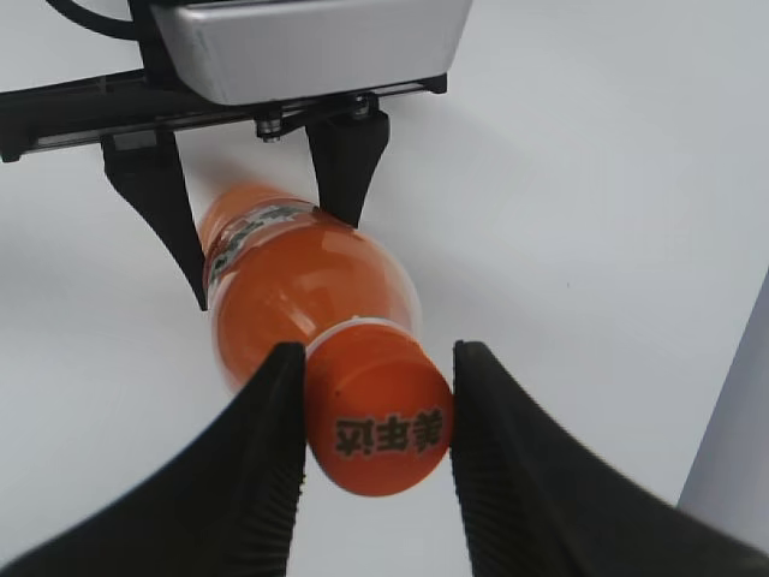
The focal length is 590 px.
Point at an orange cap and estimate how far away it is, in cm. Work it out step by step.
Pixel: (377, 399)
Endpoints: (379, 323), (379, 495)
Size in pixels = 495 − 323 = 172 px
True size ≈ 3.3 cm
Depth = focal length × true size / size in pixels = 590 × 3.3 / 172 = 11.3 cm
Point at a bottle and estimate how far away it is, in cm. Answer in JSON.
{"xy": [292, 275], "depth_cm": 15.5}
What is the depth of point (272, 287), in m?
0.155
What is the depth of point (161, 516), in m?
0.066
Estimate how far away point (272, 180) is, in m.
0.339
